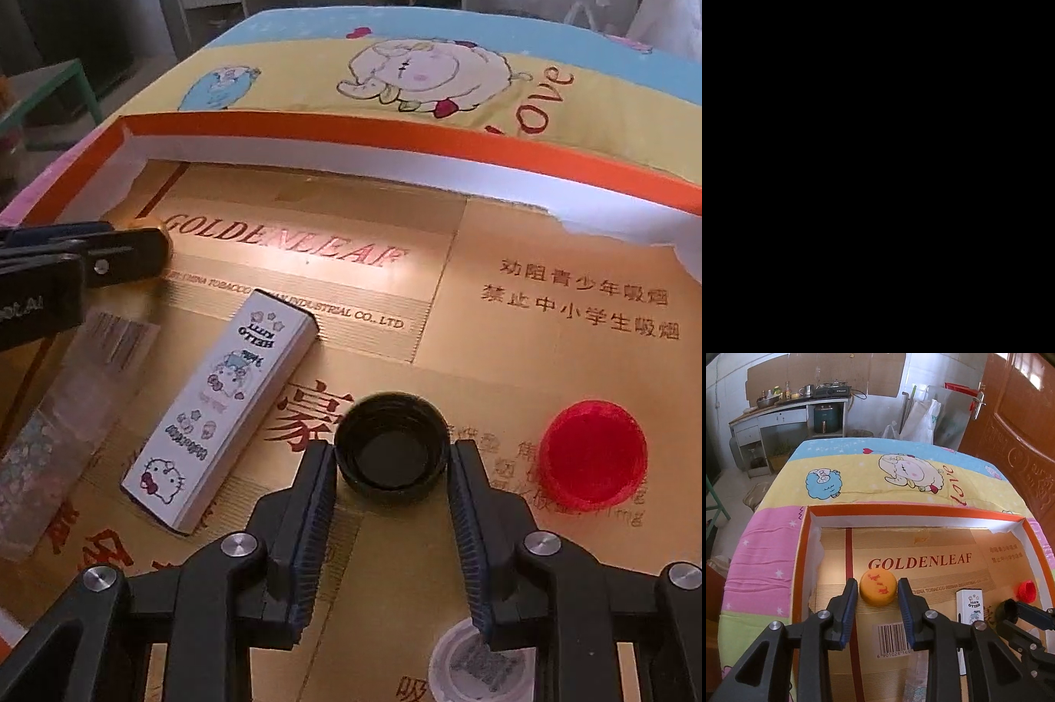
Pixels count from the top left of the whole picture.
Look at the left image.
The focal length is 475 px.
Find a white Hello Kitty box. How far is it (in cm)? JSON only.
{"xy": [228, 413], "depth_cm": 12.6}
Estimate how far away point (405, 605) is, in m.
0.109
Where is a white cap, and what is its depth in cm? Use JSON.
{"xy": [482, 671], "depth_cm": 9.1}
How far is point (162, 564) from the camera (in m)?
0.115
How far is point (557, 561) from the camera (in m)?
0.071
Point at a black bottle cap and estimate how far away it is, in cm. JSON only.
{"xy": [393, 448], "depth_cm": 12.1}
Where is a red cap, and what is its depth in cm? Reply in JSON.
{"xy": [593, 456], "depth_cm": 11.5}
